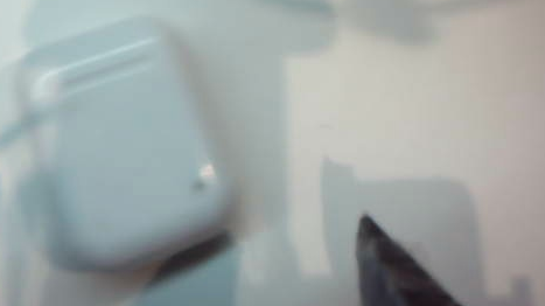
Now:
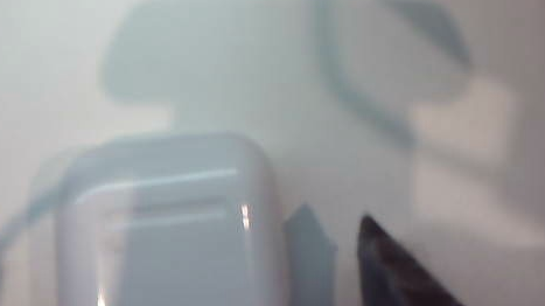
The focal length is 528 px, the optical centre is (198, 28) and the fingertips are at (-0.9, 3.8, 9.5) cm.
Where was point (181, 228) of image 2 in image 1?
[120, 84]
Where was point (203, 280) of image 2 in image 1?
[144, 115]
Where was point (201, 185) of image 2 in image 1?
[127, 52]
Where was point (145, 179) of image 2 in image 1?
[82, 59]
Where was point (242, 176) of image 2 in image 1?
[157, 40]
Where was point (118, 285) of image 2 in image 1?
[81, 134]
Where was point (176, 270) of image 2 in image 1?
[122, 113]
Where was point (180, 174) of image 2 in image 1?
[109, 49]
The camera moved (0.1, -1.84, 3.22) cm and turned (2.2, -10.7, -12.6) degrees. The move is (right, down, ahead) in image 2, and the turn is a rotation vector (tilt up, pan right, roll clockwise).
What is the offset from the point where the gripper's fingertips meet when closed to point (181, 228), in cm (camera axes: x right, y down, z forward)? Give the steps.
Same point in image 1: (120, 84)
Lens distortion: small
With the camera's turn undone = (120, 84) rotated by (-2.2, 10.7, 12.6) degrees = (206, 96)
Parallax in y = 96 − 228 = -132 px
Pixels from centre = 96 − 28 = 68 px
Depth = (focal length × move down − pixels from centre × move ahead) ÷ parallax = (528 × (-1.84) − 68 × 3.22) ÷ (-132) = (-971.52 − 218.96) ÷ (-132) = -1190.48 ÷ (-132) = 9.0 cm
Right of the camera = (x − centre x) × depth ÷ focal length = (181 − 198) × 9.0 ÷ 528 = -0.3 cm
Down from the camera = (y − centre y) × depth ÷ focal length = (228 − 28) × 9.0 ÷ 528 = 3.4 cm
From the fingertips = (right, down, depth) − fingertips = (-0.3, 3.4, 9.0) − (-0.9, 3.8, 9.5) = (0.6, -0.4, -0.5) cm
Between the fingers? yes
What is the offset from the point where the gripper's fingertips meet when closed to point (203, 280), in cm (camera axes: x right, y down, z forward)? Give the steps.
Same point in image 1: (144, 115)
Lens distortion: small
With the camera's turn undone = (144, 115) rotated by (-2.2, 10.7, 12.6) degrees = (222, 132)
Parallax in y = 132 − 280 = -148 px
Pixels from centre = 132 − 28 = 104 px
Depth = (focal length × move down − pixels from centre × move ahead) ÷ parallax = (528 × (-1.84) − 104 × 3.22) ÷ (-148) = (-971.52 − 334.88) ÷ (-148) = -1306.4 ÷ (-148) = 8.8 cm
Right of the camera = (x − centre x) × depth ÷ focal length = (203 − 198) × 8.8 ÷ 528 = 0.1 cm
Down from the camera = (y − centre y) × depth ÷ focal length = (280 − 28) × 8.8 ÷ 528 = 4.2 cm
From the fingertips = (right, down, depth) − fingertips = (0.1, 4.2, 8.8) − (-0.9, 3.8, 9.5) = (1.0, 0.4, -0.7) cm
Between the fingers? yes
